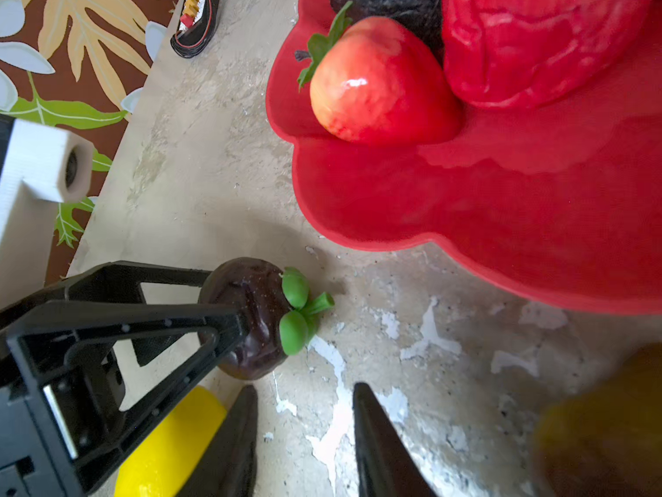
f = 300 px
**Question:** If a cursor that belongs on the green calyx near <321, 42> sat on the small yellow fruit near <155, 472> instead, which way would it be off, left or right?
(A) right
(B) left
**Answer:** B

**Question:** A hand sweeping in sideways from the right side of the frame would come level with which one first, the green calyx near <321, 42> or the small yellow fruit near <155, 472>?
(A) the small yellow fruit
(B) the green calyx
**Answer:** B

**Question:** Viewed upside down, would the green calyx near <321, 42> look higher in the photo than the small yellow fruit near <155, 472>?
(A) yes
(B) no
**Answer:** B

